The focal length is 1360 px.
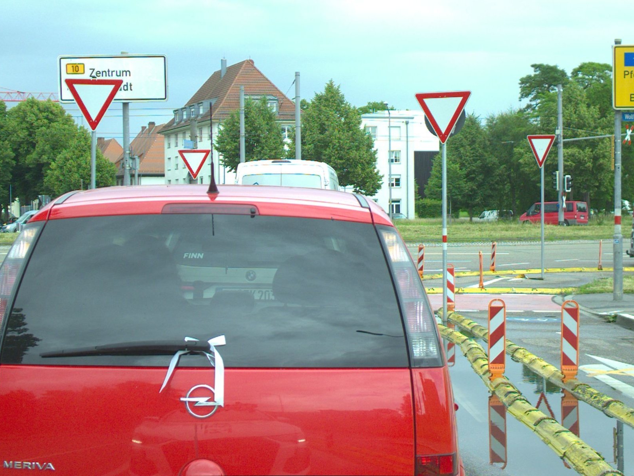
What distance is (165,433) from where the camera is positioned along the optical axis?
12.8 ft

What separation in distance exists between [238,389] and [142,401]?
277 millimetres

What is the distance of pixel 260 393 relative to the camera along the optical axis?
391 centimetres

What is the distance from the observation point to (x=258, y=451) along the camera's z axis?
388cm

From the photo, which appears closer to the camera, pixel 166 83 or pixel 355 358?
pixel 355 358

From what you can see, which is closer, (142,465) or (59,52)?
(142,465)

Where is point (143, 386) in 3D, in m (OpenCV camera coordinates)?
(-0.50, 0.42, 3.91)

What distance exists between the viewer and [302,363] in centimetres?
400

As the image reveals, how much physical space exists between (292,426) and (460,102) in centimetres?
1554

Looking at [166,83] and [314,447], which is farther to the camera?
[166,83]

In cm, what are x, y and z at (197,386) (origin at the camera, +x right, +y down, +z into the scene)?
(-35, 43, 393)

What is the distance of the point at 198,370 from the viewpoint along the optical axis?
12.9 feet

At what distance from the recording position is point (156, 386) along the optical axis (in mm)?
3953

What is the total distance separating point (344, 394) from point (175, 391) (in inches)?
19.4

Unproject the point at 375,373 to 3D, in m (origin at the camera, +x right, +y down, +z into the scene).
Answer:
(0.17, 0.39, 3.98)

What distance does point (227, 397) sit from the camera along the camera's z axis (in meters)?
3.93

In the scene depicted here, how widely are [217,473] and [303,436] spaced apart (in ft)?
0.89

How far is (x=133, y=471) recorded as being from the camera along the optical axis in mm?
3917

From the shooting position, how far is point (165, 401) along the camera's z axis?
12.8ft

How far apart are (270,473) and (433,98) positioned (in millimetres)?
15674

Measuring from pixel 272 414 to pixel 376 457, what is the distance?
33cm
